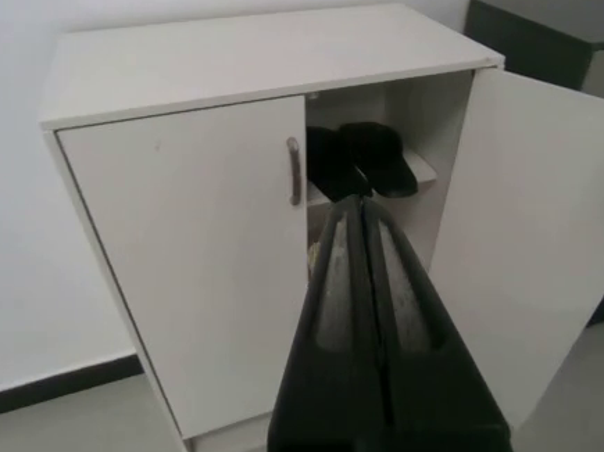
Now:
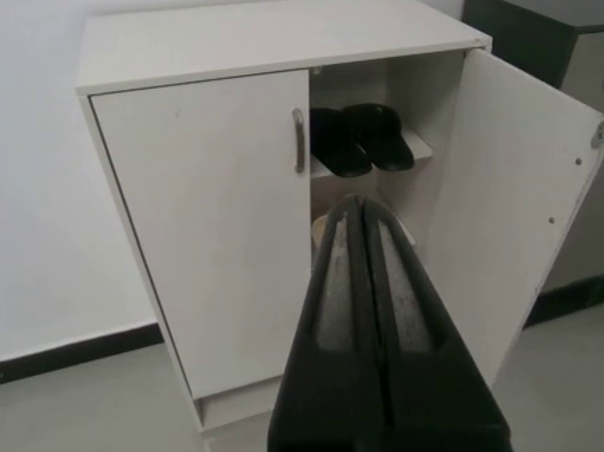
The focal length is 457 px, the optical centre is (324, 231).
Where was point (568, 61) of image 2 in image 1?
[583, 78]
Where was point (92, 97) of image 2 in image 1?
[59, 132]
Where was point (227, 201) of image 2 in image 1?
[215, 237]
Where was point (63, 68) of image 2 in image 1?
[35, 89]
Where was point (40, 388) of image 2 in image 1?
[20, 424]
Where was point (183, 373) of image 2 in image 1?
[172, 414]
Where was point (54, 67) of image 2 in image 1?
[26, 88]
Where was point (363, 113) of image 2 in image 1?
[361, 131]
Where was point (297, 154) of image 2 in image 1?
[293, 184]
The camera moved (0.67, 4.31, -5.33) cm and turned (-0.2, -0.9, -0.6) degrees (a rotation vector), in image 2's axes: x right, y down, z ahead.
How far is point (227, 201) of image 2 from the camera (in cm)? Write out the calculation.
In image 1: (215, 237)
Lens distortion: small
Corrected for the turn = (215, 237) rotated by (0.2, 0.9, 0.6) degrees = (223, 234)
Disparity in y = 234 - 201 = 33 px
Pixels from centre = 234 - 231 = 3 px
Depth = (focal length · move down - pixels from centre · move ahead) / disparity = (457 · 4.31 - 3 · (-5.33)) / 33 = (1969.67 - (-15.99)) / 33 = 1985.66 / 33 = 60.2 cm
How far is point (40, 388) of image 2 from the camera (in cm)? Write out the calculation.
In image 1: (20, 424)
Lens distortion: small
Corrected for the turn = (20, 424) rotated by (0.2, 0.9, 0.6) degrees = (29, 417)
Disparity in y = 417 - 388 = 29 px
Pixels from centre = 417 - 231 = 186 px
Depth = (focal length · move down - pixels from centre · move ahead) / disparity = (457 · 4.31 - 186 · (-5.33)) / 29 = (1969.67 - (-991.38)) / 29 = 2961.05 / 29 = 102.1 cm
